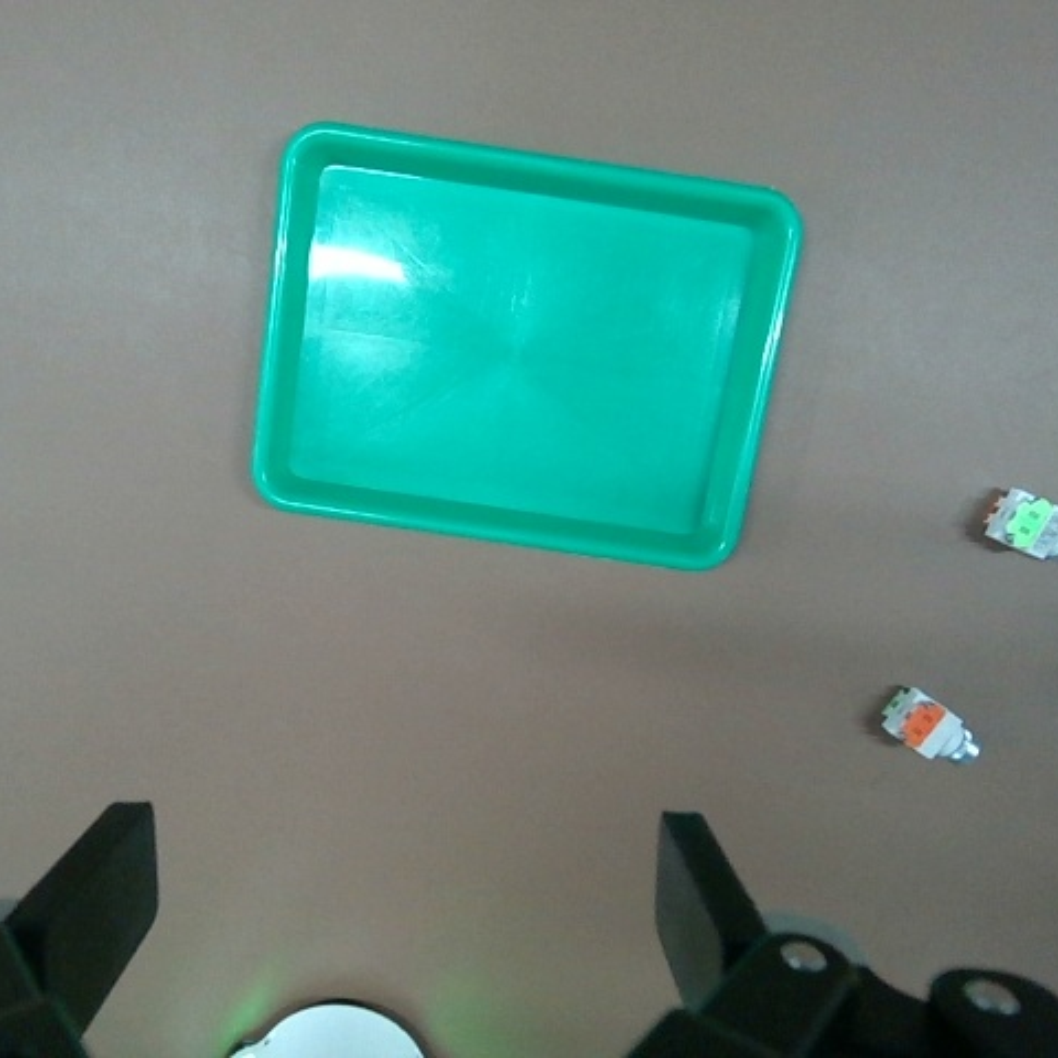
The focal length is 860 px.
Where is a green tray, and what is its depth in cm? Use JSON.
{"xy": [521, 351], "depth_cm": 58.6}
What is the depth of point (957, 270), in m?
0.570
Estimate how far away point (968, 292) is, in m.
0.573
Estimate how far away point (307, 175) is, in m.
0.554
